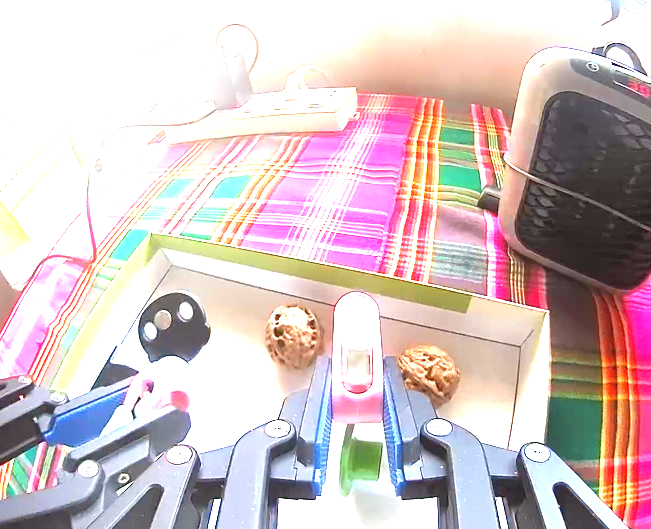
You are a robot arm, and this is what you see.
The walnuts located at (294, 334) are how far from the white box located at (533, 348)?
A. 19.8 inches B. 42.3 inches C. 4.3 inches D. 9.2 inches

C

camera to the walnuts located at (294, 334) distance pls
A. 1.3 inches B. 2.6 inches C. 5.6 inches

C

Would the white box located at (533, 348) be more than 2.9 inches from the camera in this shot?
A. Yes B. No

A

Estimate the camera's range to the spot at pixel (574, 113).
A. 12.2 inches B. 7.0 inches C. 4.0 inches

C

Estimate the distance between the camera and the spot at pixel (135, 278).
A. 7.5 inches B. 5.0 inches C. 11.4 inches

A

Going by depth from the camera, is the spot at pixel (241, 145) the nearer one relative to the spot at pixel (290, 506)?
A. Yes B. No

B

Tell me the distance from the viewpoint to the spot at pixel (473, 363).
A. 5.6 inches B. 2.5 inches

A

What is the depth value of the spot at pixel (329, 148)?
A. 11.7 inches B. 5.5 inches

A

